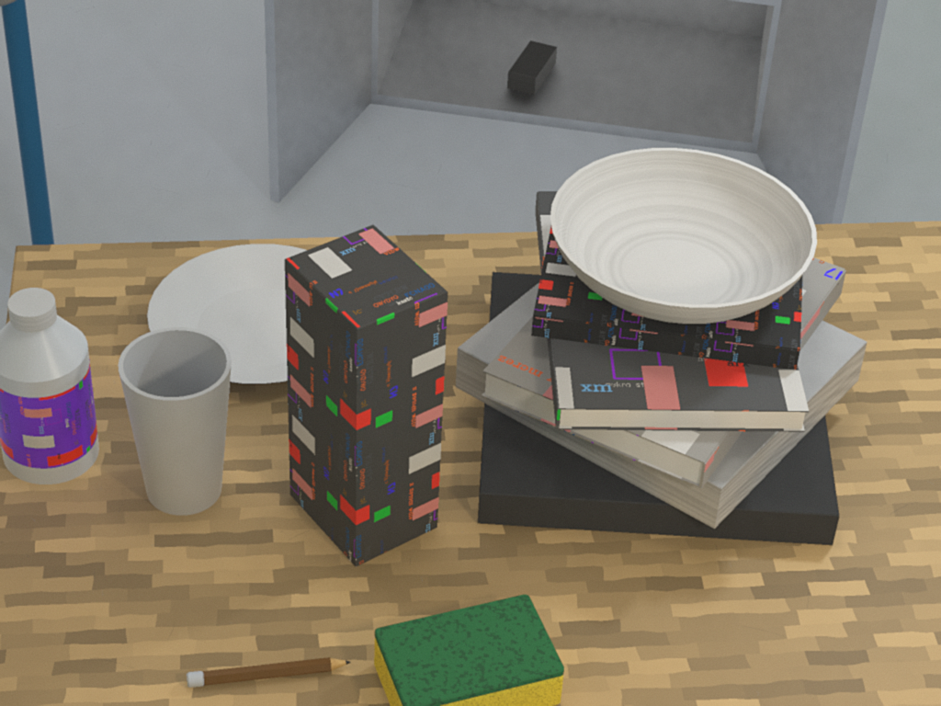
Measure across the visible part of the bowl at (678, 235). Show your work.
Real size ≈ 17.3 cm
Opposite edges: (554, 235), (816, 235)
Size in pixels = 816 − 554 = 262 px
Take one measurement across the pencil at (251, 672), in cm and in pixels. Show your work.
Real size ≈ 10.0 cm
Opposite edges: (188, 680), (350, 662)
Size in pixels = √((350 − 188)² + (680 − 662)²) = 163 px
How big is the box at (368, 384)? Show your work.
Real size ≈ 22.1 cm
Opposite edges: (365, 227), (373, 558)
Size in pixels = √((373 − 365)² + (558 − 227)²) = 331 px
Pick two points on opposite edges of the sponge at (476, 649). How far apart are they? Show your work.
Real size ≈ 11.0 cm
Opposite edges: (374, 649), (555, 649)
Size in pixels = 555 − 374 = 181 px
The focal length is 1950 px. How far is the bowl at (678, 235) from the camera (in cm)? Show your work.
Distance from the camera = focal length × real size / size in pixels = 1950 × 17.3 / 262 = 128.8 cm
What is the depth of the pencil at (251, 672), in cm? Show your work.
Distance from the camera = focal length × real size / size in pixels = 1950 × 10.0 / 163 = 119.6 cm
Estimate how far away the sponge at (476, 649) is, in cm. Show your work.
Distance from the camera = focal length × real size / size in pixels = 1950 × 11.0 / 181 = 118.5 cm
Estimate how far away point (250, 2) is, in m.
3.07
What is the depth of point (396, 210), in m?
2.67
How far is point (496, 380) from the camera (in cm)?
128.8
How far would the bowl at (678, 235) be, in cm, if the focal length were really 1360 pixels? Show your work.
Distance from the camera = focal length × real size / size in pixels = 1360 × 17.3 / 262 = 89.8 cm
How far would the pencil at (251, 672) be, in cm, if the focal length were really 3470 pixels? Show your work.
Distance from the camera = focal length × real size / size in pixels = 3470 × 10.0 / 163 = 212.9 cm
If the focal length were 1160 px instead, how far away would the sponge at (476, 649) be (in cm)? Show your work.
Distance from the camera = focal length × real size / size in pixels = 1160 × 11.0 / 181 = 70.5 cm
